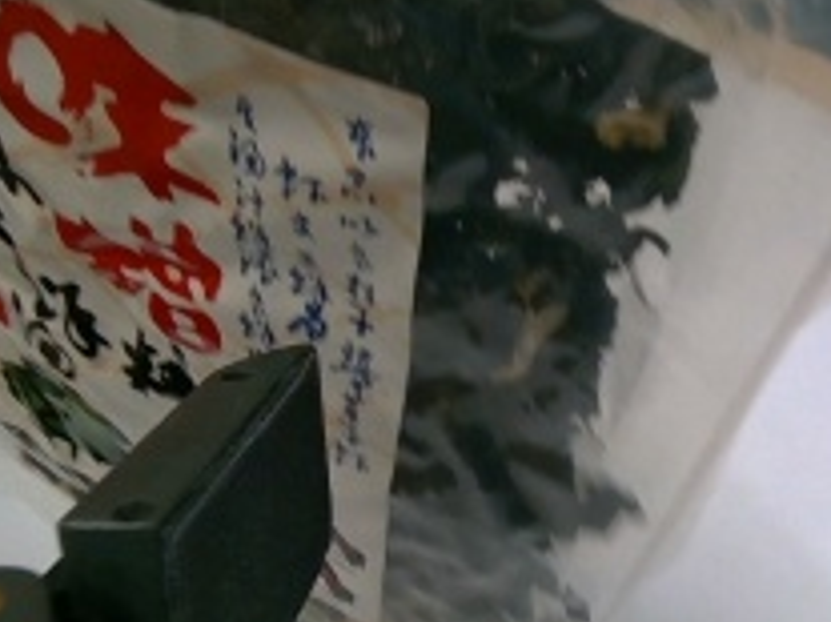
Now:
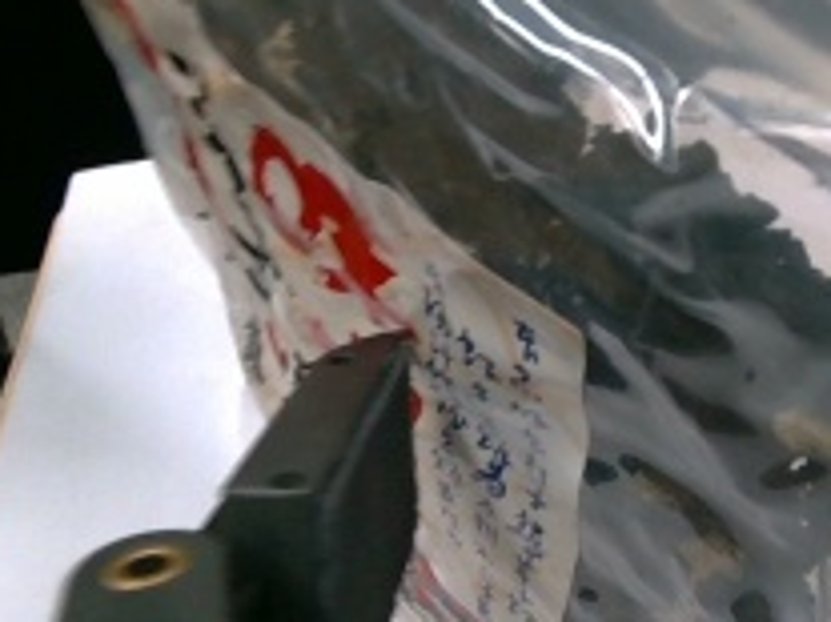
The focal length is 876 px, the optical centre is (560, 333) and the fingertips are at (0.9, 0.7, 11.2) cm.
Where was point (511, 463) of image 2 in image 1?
[327, 299]
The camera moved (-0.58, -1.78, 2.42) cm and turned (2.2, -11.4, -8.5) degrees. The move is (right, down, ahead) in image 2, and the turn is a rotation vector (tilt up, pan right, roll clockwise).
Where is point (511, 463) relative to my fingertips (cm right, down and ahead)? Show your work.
Same point in image 1: (327, 299)
Lens distortion: small
Corrected for the turn = (327, 299) rotated by (-2.2, 11.4, 8.5) degrees = (511, 313)
Parallax in y = 313 - 463 = -150 px
Pixels from centre = 313 - 333 = -20 px
Depth = (focal length · move down - pixels from centre · move ahead) / parallax = (876 · (-1.78) - (-20) · 2.42) / (-150) = (-1559.28 - (-48.4)) / (-150) = -1510.88 / (-150) = 10.1 cm
Right of the camera = (x - centre x) · depth / focal length = (511 - 560) · 10.1 / 876 = -0.6 cm
Down from the camera = (y - centre y) · depth / focal length = (463 - 333) · 10.1 / 876 = 1.5 cm
From the fingertips = (right, down, depth) - fingertips = (-0.6, 1.5, 10.1) - (0.9, 0.7, 11.2) = (-1.5, 0.8, -1.1) cm
If I closed now, would that point be between the fingertips? yes
